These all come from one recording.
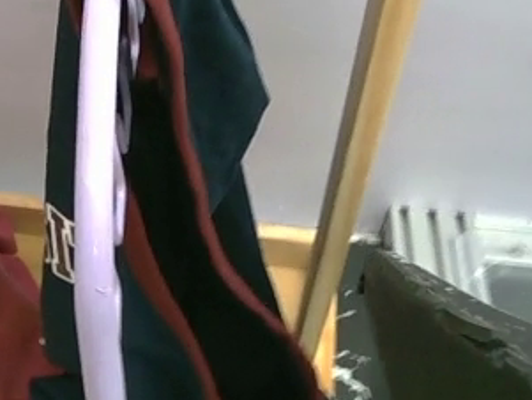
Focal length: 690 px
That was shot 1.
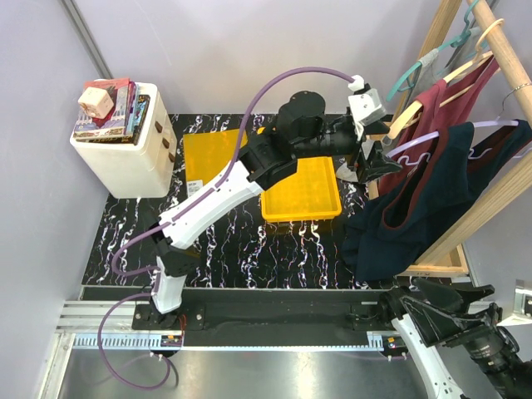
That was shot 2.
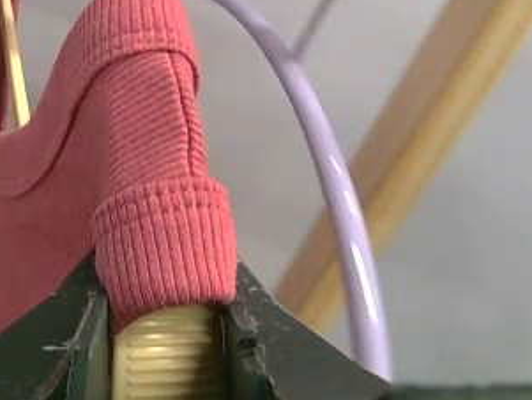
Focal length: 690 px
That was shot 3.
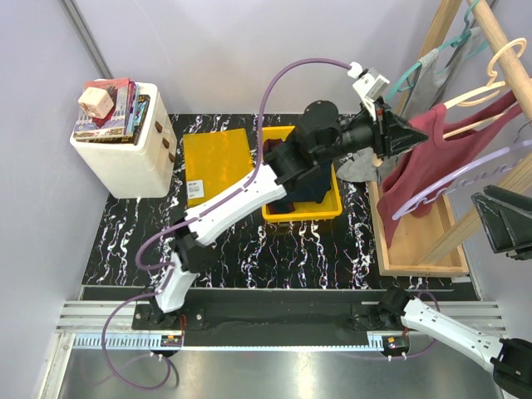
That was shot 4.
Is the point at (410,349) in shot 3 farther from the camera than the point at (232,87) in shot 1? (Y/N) Y
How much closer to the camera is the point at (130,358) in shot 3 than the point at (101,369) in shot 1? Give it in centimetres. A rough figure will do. 11 cm
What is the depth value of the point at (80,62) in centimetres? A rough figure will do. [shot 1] 21 cm
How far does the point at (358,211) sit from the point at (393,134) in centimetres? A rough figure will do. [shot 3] 6 cm
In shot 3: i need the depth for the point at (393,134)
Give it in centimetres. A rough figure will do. 29 cm
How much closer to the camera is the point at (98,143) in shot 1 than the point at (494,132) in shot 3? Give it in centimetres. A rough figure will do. 33 cm
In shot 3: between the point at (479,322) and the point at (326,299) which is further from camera the point at (479,322)
